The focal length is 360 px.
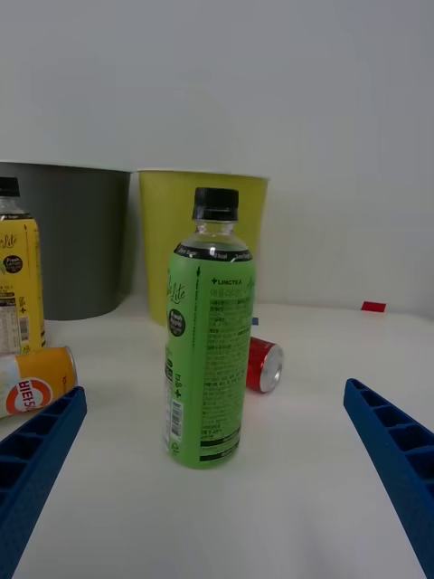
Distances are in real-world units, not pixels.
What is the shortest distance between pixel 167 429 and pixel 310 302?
484mm

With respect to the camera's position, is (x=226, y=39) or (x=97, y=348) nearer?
(x=97, y=348)

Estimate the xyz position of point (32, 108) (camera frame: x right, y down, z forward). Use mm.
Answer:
(-306, -304, 585)

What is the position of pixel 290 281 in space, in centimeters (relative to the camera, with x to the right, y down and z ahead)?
(14.4, -1.6, 68.2)

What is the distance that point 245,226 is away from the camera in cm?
50.5

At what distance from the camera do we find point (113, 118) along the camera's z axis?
0.592 metres

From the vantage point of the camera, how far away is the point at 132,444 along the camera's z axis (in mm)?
292

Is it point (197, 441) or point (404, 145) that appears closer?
point (197, 441)

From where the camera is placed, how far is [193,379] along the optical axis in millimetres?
246

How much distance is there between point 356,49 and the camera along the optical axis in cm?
55.6

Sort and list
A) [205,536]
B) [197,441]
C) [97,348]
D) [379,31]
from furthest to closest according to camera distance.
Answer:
[379,31] → [97,348] → [197,441] → [205,536]

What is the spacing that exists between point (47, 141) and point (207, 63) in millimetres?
298

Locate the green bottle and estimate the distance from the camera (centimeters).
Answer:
[208, 348], 23.8 centimeters

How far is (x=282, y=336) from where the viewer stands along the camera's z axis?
53.8cm

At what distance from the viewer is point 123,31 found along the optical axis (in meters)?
0.555

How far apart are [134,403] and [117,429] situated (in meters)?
0.040

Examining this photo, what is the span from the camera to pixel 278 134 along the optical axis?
59.7cm

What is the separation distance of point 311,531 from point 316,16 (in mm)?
672
